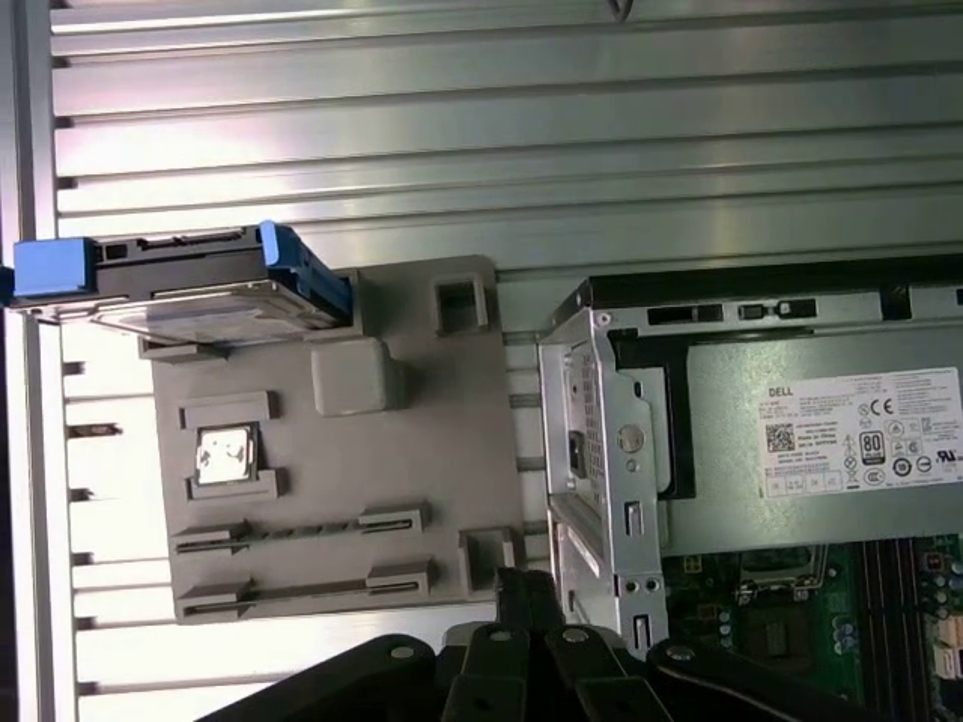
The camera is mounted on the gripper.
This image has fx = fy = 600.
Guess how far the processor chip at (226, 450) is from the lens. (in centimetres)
35.5 centimetres.

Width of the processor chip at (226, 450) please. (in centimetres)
3.4 centimetres.

